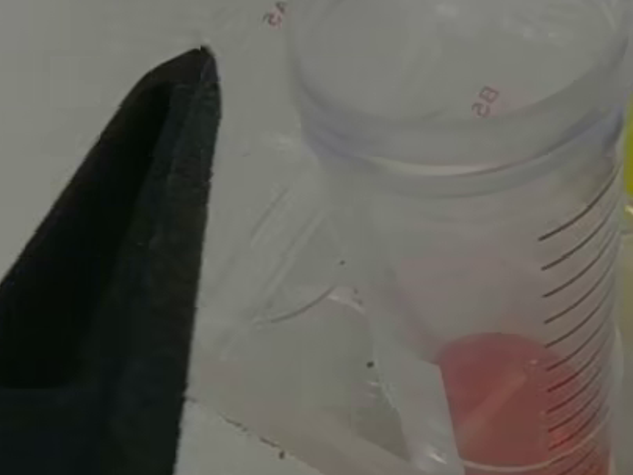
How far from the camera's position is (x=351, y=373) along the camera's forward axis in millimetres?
209

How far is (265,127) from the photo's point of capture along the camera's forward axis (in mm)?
244

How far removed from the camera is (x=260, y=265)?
0.731 ft

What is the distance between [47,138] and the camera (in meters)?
0.243

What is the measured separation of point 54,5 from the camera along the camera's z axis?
267 millimetres

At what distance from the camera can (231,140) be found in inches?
9.54

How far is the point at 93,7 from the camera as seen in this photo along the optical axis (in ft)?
0.874

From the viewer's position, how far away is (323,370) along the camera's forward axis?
209mm

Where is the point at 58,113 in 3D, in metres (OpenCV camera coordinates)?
(-0.062, -0.030, 0.247)

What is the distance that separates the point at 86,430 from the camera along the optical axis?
0.247 ft

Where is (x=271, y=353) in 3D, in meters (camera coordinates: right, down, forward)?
(-0.008, 0.023, 0.211)
